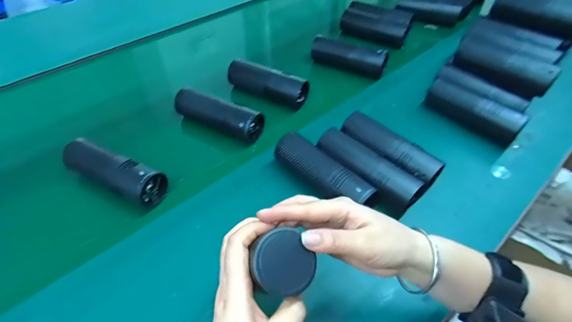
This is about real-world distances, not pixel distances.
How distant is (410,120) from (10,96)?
1.889 metres

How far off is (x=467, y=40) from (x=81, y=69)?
1.899 metres

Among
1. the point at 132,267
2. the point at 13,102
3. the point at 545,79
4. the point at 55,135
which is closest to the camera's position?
the point at 132,267

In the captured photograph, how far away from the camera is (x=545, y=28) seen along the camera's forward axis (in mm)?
649

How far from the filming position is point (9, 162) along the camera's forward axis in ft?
5.332

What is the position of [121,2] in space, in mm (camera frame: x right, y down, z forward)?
(-870, -834, 1716)

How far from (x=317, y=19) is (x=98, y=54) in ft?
4.068

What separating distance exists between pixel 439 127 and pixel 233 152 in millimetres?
401

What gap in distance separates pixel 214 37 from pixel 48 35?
857mm

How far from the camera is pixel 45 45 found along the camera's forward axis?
1583mm

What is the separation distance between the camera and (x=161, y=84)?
2.057 metres

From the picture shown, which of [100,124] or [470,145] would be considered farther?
[100,124]

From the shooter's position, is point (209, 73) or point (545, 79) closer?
point (545, 79)

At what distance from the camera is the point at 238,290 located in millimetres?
256

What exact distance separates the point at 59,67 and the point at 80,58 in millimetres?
109

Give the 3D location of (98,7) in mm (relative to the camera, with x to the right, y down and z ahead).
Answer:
(-959, -781, 1661)

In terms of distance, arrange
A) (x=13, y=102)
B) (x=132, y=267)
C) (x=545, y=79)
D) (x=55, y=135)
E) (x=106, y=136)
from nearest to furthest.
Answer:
(x=132, y=267) < (x=545, y=79) < (x=13, y=102) < (x=55, y=135) < (x=106, y=136)

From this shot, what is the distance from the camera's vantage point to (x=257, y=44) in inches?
85.28

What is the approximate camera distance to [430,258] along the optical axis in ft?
0.960

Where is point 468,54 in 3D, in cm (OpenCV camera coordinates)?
(34.5, -20.1, 61.4)

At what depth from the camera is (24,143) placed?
168.5 cm

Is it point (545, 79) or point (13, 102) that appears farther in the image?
point (13, 102)

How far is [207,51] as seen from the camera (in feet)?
6.886
